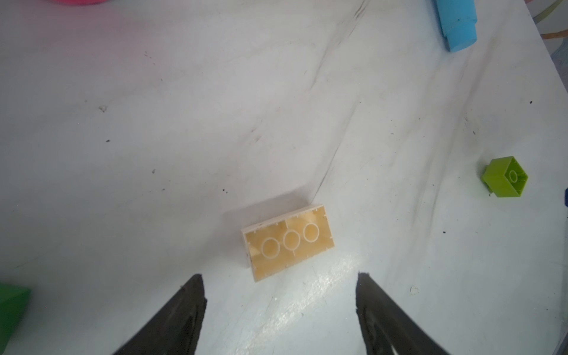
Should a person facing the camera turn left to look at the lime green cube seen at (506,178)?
Yes

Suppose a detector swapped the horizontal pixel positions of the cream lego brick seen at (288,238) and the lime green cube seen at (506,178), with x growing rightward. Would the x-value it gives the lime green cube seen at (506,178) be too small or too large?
Too small

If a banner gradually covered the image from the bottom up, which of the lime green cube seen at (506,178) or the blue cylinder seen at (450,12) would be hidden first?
The lime green cube

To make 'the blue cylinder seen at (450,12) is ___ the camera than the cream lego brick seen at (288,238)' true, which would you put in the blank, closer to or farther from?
Farther from

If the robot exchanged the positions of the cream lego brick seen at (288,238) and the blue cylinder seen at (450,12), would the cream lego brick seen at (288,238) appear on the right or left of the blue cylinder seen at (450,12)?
Right

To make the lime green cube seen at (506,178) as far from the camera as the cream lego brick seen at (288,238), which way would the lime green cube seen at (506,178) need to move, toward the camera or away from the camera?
Toward the camera

